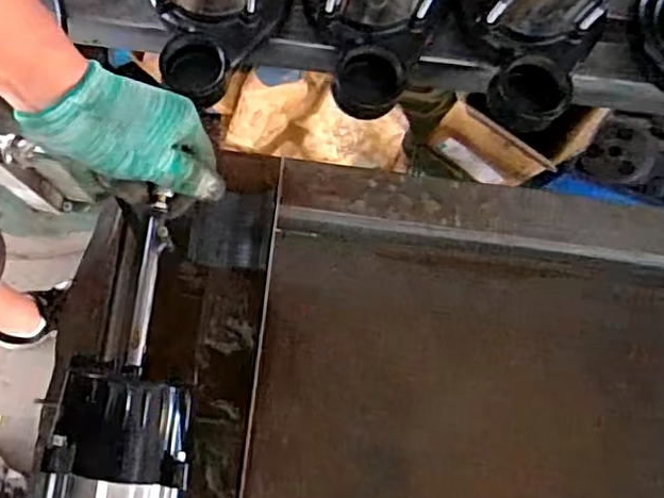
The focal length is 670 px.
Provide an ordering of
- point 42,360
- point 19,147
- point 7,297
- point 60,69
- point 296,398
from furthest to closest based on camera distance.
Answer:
1. point 42,360
2. point 7,297
3. point 296,398
4. point 19,147
5. point 60,69

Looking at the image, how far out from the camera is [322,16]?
53.1 cm

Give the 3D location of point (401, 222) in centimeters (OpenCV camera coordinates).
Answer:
(5.4, -2.3, 55.1)

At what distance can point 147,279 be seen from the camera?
0.443 meters

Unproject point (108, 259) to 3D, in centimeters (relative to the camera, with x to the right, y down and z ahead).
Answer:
(-18.7, 0.9, 54.4)

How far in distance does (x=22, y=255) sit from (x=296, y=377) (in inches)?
30.20

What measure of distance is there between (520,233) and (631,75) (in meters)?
0.168

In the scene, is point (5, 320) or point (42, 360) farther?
point (42, 360)

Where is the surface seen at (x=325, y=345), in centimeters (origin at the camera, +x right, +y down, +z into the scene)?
(-1.1, 10.1, 74.6)

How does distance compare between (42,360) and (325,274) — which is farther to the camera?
(42,360)

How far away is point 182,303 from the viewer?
2.203 feet

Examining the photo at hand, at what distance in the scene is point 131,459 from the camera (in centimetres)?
41.5

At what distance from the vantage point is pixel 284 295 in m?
0.755

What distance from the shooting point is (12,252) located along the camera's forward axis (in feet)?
4.052

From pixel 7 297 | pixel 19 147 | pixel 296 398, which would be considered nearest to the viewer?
pixel 19 147

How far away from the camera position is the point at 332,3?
500mm

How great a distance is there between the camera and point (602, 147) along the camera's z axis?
4.279 ft

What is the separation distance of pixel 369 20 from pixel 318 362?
0.371m

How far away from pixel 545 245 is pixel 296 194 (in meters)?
0.207

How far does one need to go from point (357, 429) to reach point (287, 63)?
0.375 m

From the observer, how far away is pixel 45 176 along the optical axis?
1.109 metres

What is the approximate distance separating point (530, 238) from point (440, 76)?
0.160 metres

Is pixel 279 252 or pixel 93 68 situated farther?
pixel 279 252
